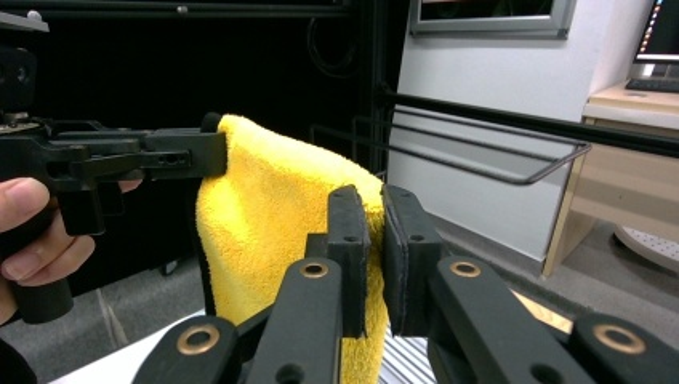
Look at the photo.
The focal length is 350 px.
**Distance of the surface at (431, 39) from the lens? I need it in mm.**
1482

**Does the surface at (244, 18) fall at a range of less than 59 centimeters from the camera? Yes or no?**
no

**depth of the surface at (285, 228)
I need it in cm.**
15.1

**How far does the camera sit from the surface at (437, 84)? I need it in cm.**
152.2

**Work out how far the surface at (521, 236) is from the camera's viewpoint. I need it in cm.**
144.3

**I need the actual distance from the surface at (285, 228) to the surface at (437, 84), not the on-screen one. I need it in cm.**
152.6

